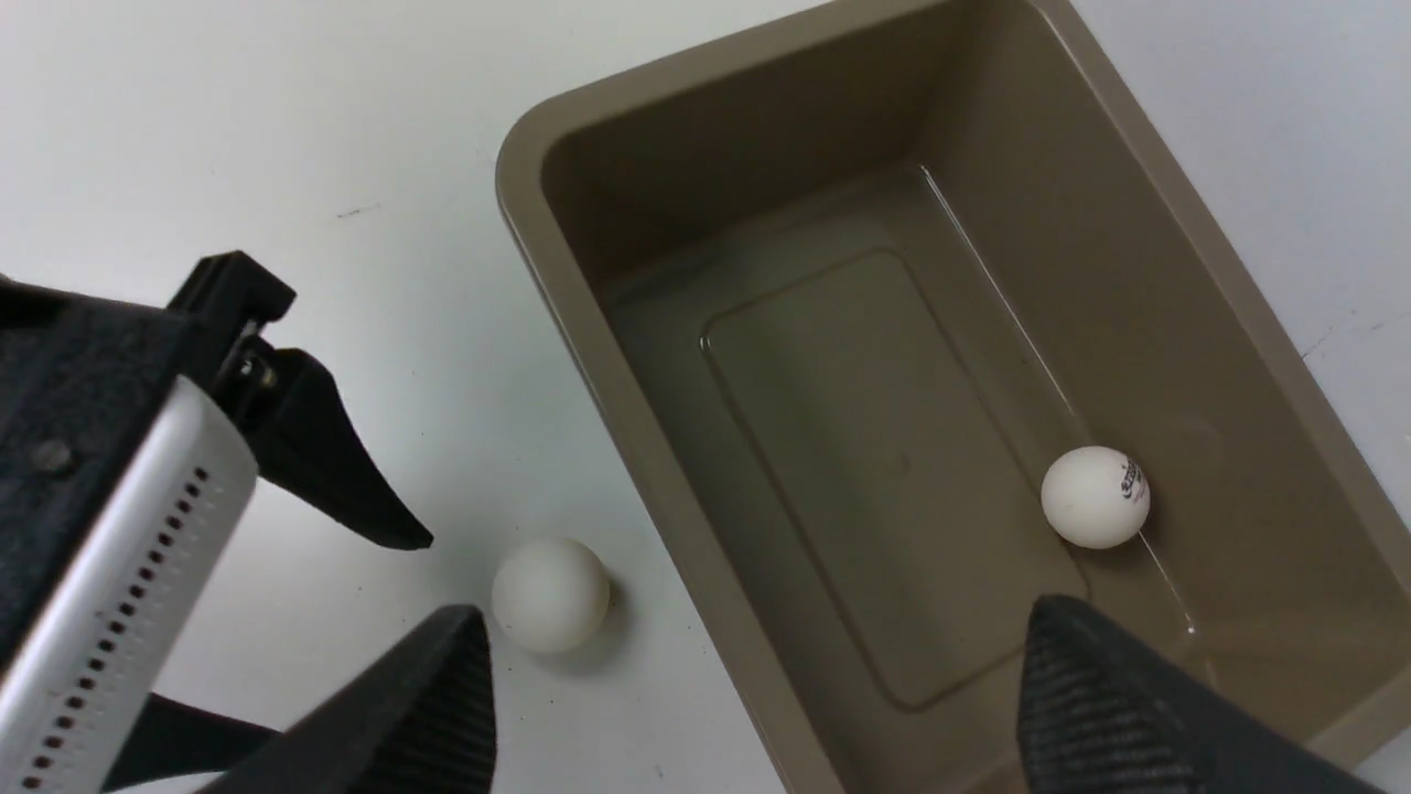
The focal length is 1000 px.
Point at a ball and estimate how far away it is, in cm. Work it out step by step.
Pixel: (1095, 494)
Edge pixels: (1041, 497), (1150, 497)
Size in the image = 1150 − 1041 = 109 px
Physical size ≈ 3.9 cm
Distance from the camera = focal length × physical size / size in the image = 1000 × 3.9 / 109 = 35.8 cm
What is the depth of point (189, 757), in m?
0.228
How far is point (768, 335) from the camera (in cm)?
41.2
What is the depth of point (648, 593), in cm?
37.4
